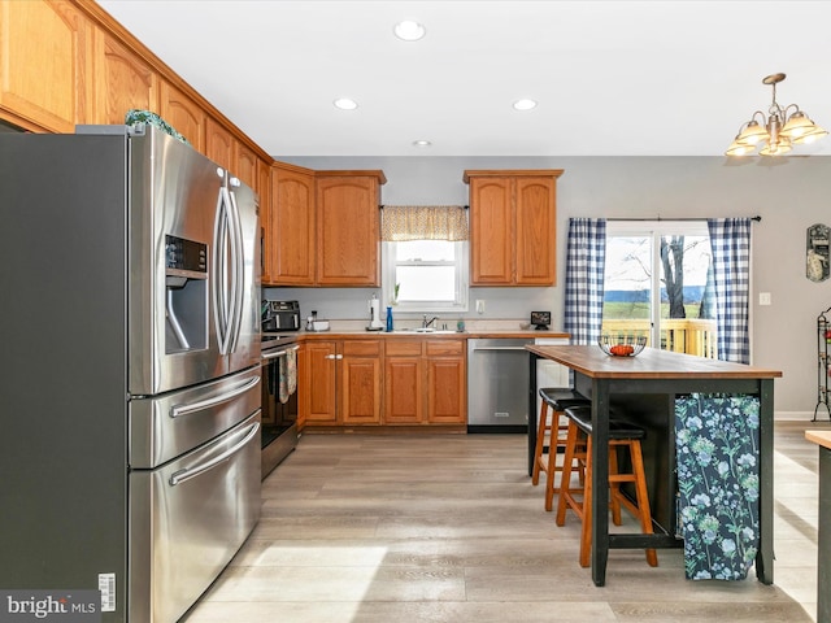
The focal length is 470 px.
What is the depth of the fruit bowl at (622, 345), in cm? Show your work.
Endpoints: (598, 344), (646, 344)
Actual size: about 25.9 cm
Apparent size = 646 - 598 = 48 px
Depth = focal length * actual size / apparent size = 470 * 25.9 / 48 = 253.6 cm
